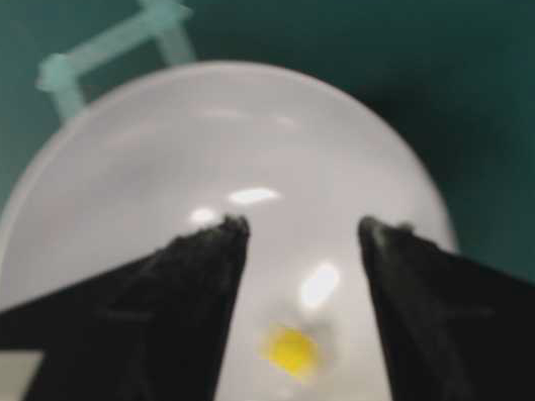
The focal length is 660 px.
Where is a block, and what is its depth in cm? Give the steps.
Location: (289, 351)
Endpoints: (268, 338), (320, 366)
Size in the image = √((320 - 268)² + (366 - 338)²) = 59 px
True size ≈ 2.4 cm
Distance from the camera = focal length × true size / size in the image = 660 × 2.4 / 59 = 26.8 cm
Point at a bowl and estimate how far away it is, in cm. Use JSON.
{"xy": [147, 158], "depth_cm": 25.1}
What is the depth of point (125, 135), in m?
0.239
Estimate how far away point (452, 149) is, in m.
0.265
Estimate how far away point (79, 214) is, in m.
0.243
